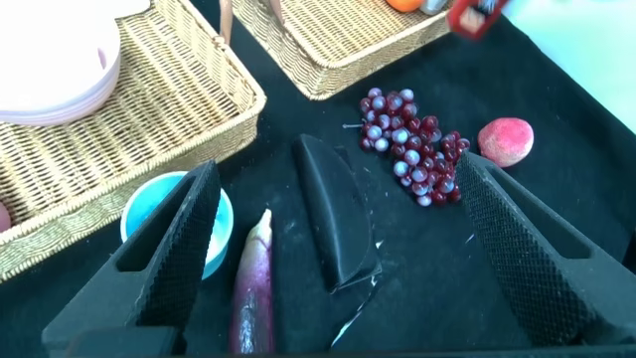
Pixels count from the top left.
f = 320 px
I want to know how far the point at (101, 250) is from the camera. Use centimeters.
29.9 centimetres
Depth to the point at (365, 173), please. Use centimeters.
41.7 centimetres
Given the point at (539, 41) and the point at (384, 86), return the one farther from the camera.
the point at (539, 41)
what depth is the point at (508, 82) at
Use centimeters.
58.5 centimetres
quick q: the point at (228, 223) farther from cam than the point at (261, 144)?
no
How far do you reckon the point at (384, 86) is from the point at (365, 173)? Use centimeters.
16.2 centimetres
